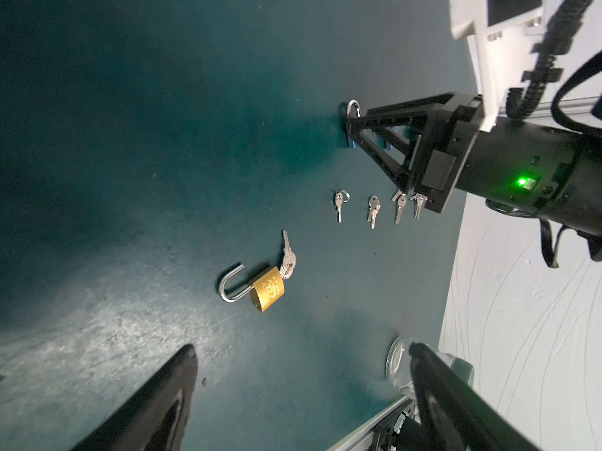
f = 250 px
<question>Which way should the camera pan to push the key located at 401,205 further from the centre of the view, left or right?
(A) right
(B) left</question>
<answer>B</answer>
<question>If the photo were cut along a vertical line running between the padlock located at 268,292 and the key located at 401,205, which piece would hold the key located at 401,205, the right or left one?
(A) right
(B) left</question>
<answer>A</answer>
<question>Is `depth(the padlock) - depth(the key located at 401,205)` negative or positive?
(A) positive
(B) negative</question>
<answer>B</answer>
<question>Suppose someone stood far beyond both objects, looking straight back toward the camera. Which would be farther from them, the padlock or the key located at 401,205?
(A) the key
(B) the padlock</question>
<answer>B</answer>
